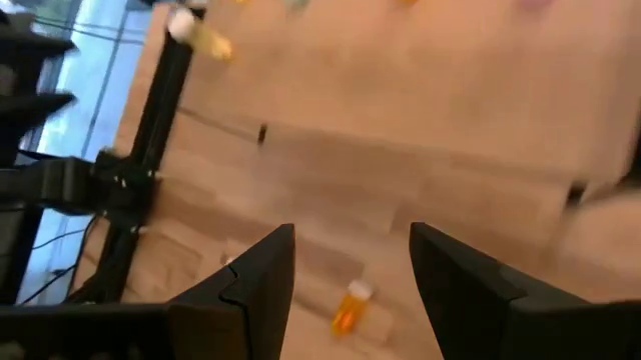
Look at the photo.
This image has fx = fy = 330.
end-effector offset to the white cap at column 183, row 19 = 0.144 m to the left; 0.091 m up; 0.236 m forward
fingertips → the yellow bottle at column 353, row 308 = 0.304 m
